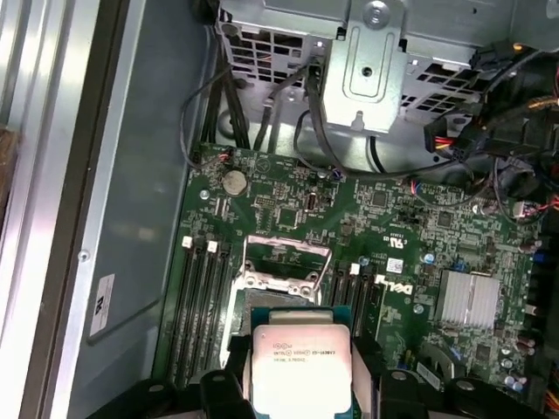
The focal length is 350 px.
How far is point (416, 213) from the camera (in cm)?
29.4
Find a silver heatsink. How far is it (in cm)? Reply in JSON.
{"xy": [468, 297], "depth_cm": 28.2}
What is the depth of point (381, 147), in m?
0.307
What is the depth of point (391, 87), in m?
0.213
